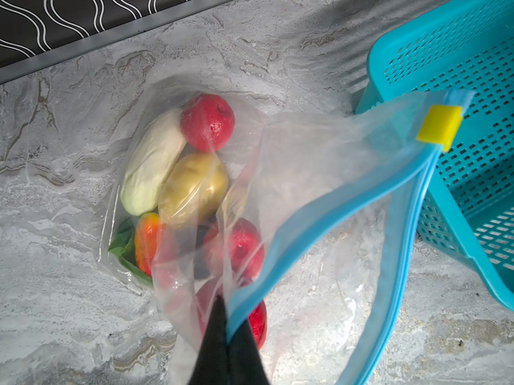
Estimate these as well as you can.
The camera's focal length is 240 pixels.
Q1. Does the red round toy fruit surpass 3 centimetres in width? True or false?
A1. True.

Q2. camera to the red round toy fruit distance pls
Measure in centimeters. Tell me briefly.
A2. 26.4 centimetres, roughly.

